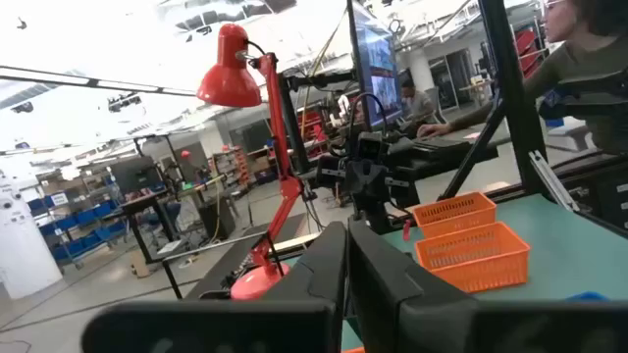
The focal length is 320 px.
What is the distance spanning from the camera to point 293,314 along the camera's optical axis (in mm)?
35

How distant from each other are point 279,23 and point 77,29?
2063 mm

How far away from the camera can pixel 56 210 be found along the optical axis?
4268 mm

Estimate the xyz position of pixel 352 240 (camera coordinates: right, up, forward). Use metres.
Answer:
(0.010, -0.017, 0.090)

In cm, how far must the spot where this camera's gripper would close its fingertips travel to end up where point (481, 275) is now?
41.1

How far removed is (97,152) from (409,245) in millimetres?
4868

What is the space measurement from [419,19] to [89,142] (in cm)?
446.5

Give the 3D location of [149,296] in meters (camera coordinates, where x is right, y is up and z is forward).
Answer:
(-1.544, -1.083, 2.912)

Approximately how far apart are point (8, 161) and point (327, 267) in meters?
5.609

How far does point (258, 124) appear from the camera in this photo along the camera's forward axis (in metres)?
4.276

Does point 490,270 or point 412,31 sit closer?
point 490,270

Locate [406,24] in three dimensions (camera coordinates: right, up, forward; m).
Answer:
(1.053, 1.822, 3.696)

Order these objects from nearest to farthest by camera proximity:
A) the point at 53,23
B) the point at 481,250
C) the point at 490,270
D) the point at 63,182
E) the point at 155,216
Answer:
the point at 490,270 → the point at 481,250 → the point at 53,23 → the point at 155,216 → the point at 63,182

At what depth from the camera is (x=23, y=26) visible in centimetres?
263.3

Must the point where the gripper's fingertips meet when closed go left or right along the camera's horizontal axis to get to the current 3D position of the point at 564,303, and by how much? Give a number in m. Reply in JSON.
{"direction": "right", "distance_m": 0.018}

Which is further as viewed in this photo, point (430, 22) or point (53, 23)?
point (430, 22)

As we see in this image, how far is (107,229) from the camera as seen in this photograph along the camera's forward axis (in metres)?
4.528

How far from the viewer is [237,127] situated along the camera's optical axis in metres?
4.236

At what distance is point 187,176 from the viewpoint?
3990 mm

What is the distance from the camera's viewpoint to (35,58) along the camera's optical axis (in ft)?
9.481

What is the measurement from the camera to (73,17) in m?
2.774

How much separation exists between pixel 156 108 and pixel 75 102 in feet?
3.391

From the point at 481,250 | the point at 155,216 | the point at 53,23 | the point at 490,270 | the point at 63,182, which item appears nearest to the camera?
the point at 490,270

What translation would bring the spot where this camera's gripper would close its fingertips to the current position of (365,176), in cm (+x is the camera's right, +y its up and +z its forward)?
(7.6, 2.5, 45.4)

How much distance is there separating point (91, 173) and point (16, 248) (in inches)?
49.26

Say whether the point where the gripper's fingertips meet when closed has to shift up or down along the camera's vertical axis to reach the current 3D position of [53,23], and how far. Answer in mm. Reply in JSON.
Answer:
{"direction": "up", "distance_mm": 1382}

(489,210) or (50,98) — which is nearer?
(489,210)
